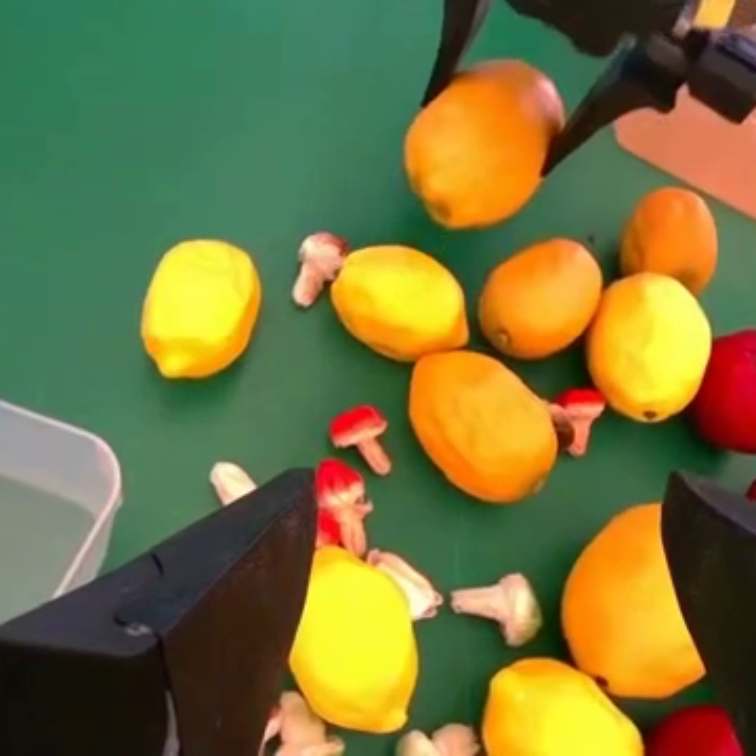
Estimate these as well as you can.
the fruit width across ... 8.7 centimeters
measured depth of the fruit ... 31.3 centimeters
